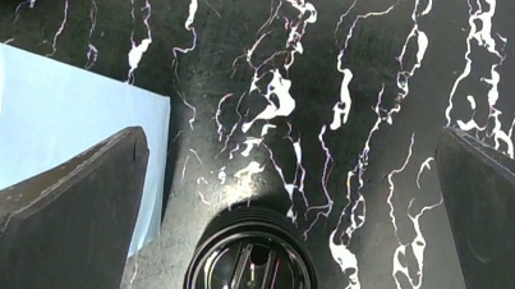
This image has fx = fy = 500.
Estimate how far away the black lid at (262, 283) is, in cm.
32.6
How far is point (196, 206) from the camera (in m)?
0.41
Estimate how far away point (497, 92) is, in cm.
43.3
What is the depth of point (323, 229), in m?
0.41
